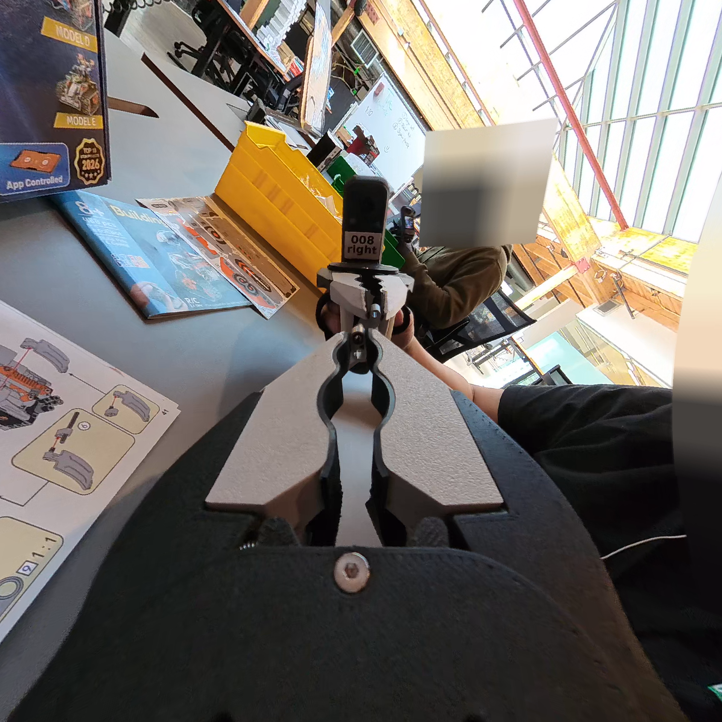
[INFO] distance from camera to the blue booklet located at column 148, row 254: 259 millimetres
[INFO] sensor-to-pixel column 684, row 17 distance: 3953 millimetres
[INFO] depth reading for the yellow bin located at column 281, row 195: 426 millimetres
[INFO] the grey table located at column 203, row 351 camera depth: 247 millimetres
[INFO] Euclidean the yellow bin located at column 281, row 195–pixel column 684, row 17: 7022 millimetres
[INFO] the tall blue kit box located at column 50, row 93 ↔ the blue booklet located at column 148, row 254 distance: 105 millimetres
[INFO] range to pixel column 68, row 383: 163 millimetres
